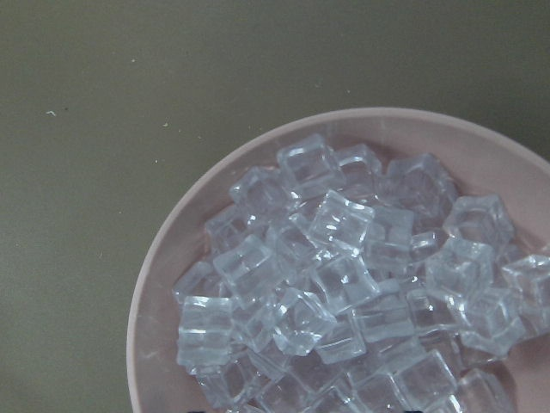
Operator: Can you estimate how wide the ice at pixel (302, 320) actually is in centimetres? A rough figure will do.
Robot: ~3 cm
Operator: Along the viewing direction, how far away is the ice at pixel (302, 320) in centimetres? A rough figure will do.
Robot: ~19 cm
